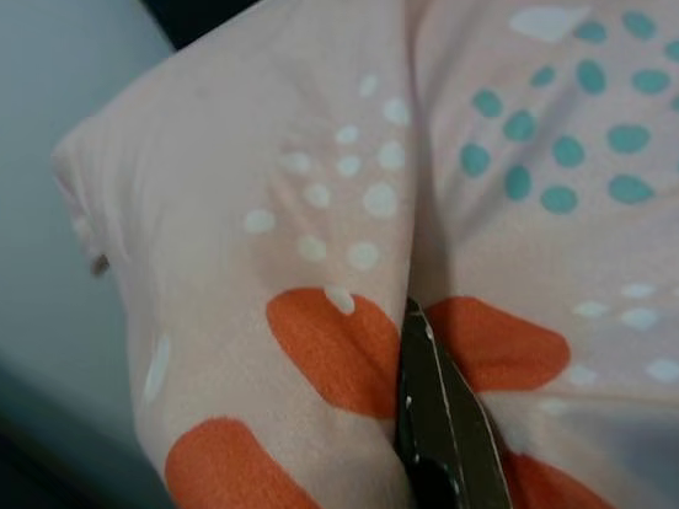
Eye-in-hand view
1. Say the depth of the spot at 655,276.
About 0.094 m.
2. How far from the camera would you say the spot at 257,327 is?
About 0.084 m.
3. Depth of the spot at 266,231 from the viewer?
About 0.102 m.
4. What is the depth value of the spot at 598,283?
About 0.096 m.
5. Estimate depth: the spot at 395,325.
About 0.087 m.
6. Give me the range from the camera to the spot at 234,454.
About 0.069 m.
